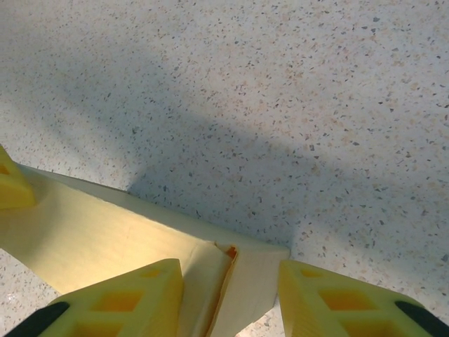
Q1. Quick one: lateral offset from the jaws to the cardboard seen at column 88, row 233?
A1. Left: 6.1 centimeters.

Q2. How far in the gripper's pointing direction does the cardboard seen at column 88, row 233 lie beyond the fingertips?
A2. 2.6 centimeters.

